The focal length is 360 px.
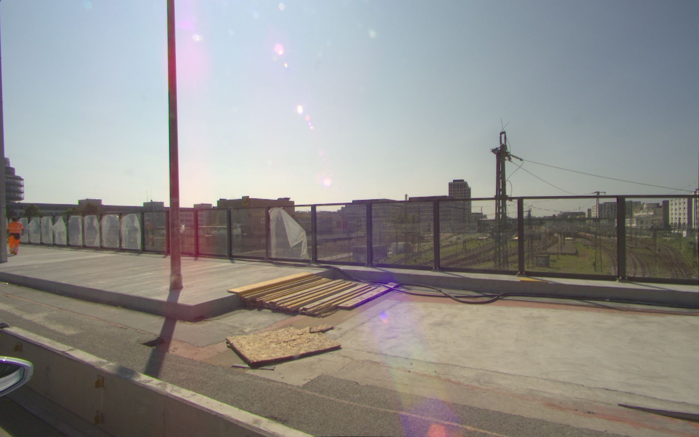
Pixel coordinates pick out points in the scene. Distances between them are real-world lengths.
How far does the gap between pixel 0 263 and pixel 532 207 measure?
58.3 ft

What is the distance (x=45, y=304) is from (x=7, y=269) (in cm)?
602

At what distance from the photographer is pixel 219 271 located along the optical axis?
9.95m

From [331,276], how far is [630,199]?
7.22 metres

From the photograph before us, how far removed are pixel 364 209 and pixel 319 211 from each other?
166cm

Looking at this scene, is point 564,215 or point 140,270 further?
point 140,270

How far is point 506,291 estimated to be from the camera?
7950 mm

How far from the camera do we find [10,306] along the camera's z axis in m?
6.92

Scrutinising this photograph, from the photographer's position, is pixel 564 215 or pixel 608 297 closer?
pixel 608 297

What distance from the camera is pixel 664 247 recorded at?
7697 millimetres

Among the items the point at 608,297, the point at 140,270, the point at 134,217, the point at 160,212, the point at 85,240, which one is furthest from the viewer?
the point at 85,240

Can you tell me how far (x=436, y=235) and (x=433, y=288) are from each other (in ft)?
4.92

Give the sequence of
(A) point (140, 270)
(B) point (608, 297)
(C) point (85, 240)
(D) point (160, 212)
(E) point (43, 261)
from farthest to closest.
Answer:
(C) point (85, 240) > (D) point (160, 212) > (E) point (43, 261) > (A) point (140, 270) > (B) point (608, 297)

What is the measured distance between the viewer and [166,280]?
8679 mm

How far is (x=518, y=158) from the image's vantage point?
19.5 metres

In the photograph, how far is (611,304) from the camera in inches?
275

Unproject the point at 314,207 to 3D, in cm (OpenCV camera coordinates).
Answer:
(-112, -56, 1136)

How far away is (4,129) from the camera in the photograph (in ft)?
44.8

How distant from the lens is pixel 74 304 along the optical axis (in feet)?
24.6

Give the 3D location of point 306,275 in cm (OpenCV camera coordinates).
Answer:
(-111, 123, 913)

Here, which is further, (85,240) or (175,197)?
(85,240)

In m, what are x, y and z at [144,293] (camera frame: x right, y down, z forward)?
(-4.22, 1.35, 7.34)

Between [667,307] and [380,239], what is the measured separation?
6.33 meters
